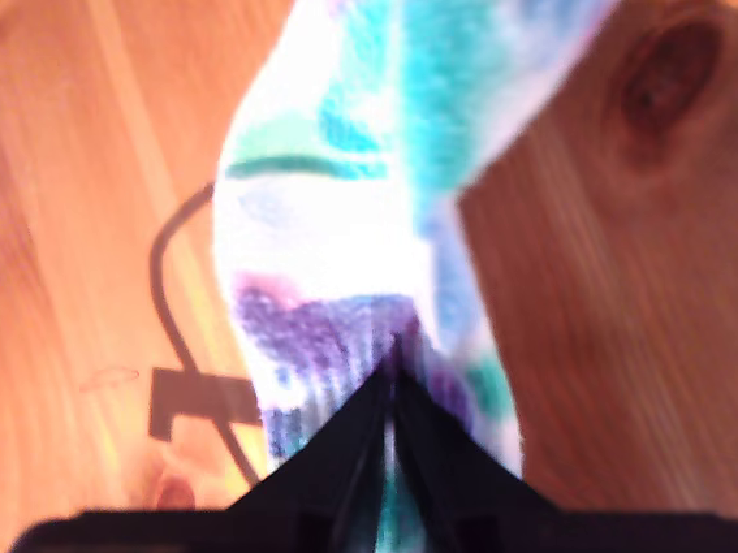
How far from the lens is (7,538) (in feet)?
0.572

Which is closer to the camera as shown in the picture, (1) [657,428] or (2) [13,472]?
(1) [657,428]

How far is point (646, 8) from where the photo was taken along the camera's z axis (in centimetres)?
11.9

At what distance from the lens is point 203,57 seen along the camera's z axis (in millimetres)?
150

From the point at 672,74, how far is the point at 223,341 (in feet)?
0.387

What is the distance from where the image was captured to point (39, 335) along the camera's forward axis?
16.9cm

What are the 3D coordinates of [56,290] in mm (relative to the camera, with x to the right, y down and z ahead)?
(-86, 4, 167)

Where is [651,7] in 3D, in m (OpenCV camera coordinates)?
(0.057, -0.055, 0.119)

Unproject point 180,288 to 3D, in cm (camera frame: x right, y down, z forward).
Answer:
(-4.9, 0.3, 15.5)

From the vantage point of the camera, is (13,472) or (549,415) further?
(13,472)

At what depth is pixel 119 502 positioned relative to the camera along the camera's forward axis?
0.532 feet

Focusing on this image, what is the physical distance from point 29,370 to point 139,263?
0.157ft

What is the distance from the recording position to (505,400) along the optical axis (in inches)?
5.10

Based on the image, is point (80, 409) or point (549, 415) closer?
point (549, 415)

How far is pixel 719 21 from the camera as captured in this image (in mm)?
115

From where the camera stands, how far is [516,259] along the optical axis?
0.421ft

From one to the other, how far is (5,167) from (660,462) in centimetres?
18.4

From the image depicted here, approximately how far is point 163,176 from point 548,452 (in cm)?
11.5

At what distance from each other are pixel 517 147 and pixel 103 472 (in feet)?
0.448

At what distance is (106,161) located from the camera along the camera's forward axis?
16.0 centimetres

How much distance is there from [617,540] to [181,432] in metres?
0.125
